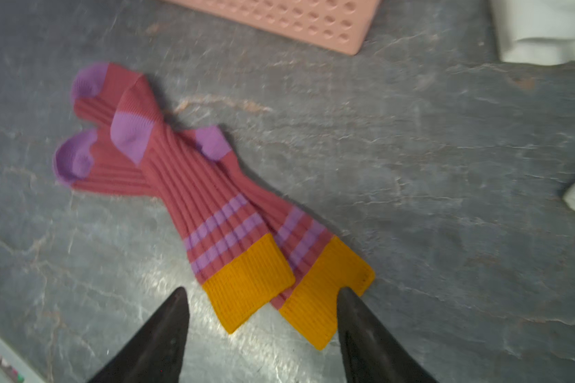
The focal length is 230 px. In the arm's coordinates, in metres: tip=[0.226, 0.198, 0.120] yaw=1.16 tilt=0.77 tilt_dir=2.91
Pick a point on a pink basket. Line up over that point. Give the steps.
Pink basket: at (317, 8)
Spot straight below the gripper: (281, 276)
Gap right in the image ≈ 0.038 m
Gap up in the image ≈ 0.199 m
Image right, in the arm's axes = (cos(yaw), sin(yaw)) = (cos(1.16), sin(1.16)) = (0.399, 0.917)
Image up, in the arm's axes = (-sin(yaw), cos(yaw)) = (-0.917, 0.399)
Move = gap right * image right + gap up * image up = 0.038 * (0.399, 0.917) + 0.199 * (-0.917, 0.399) = (-0.167, 0.114) m
Goal = tip + move = (0.226, 0.198) + (-0.167, 0.114) = (0.059, 0.312) m
Distance to move = sqrt((-0.167)^2 + 0.114^2) = 0.202 m
Lined up already (within 0.02 m)? 0.202 >= 0.02, so no
